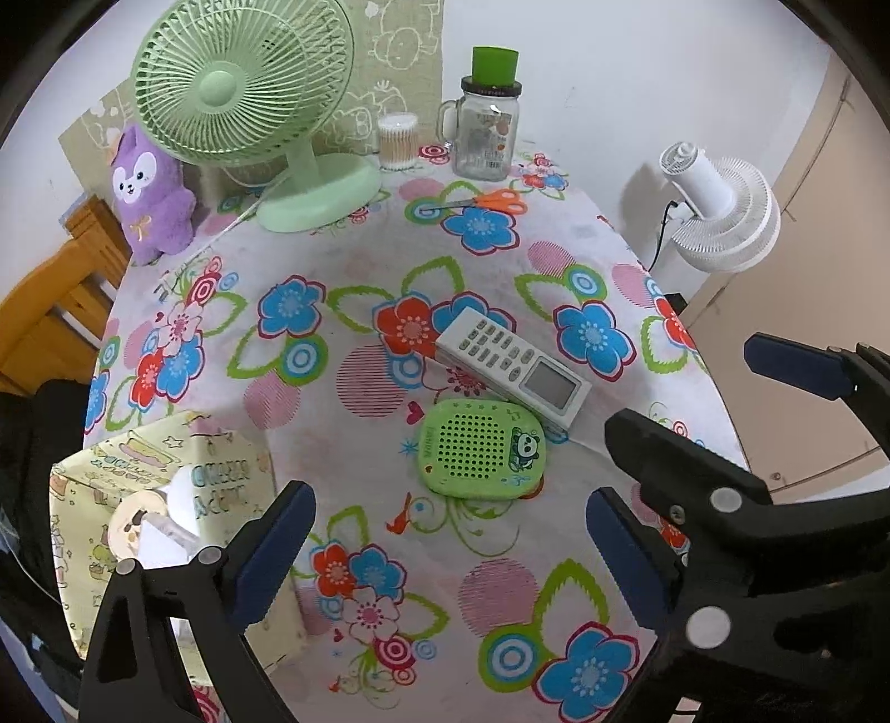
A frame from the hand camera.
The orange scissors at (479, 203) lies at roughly 37 cm from the camera.
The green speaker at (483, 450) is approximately 9 cm in width.
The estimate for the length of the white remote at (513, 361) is 12 cm.
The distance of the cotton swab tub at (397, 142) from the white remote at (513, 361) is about 34 cm.
